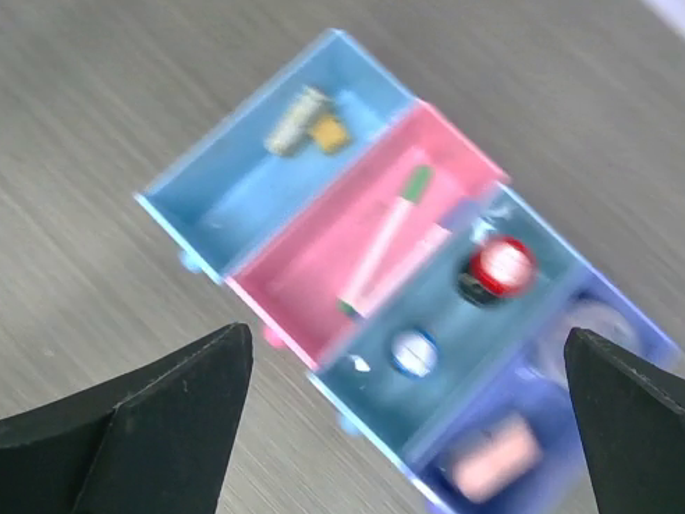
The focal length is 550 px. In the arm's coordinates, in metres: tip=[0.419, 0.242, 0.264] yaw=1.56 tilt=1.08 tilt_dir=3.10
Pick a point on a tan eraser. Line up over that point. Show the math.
Tan eraser: pixel (507, 454)
Spot straight below the gripper: (386, 367)
Gap right in the image ≈ 0.078 m
Gap up in the image ≈ -0.055 m
Image right, in the arm's axes = (cos(yaw), sin(yaw)) = (cos(1.56), sin(1.56)) = (0.011, 1.000)
Image up, in the arm's axes = (-sin(yaw), cos(yaw)) = (-1.000, 0.011)
Move = gap right * image right + gap up * image up = 0.078 * (0.011, 1.000) + (-0.055) * (-1.000, 0.011) = (0.056, 0.077) m
Goal = tip + move = (0.419, 0.242) + (0.056, 0.077) = (0.475, 0.319) m
Distance to move = sqrt(0.056^2 + 0.077^2) = 0.095 m
Lined up before moving (within 0.02 m)? 0.095 >= 0.02, so no
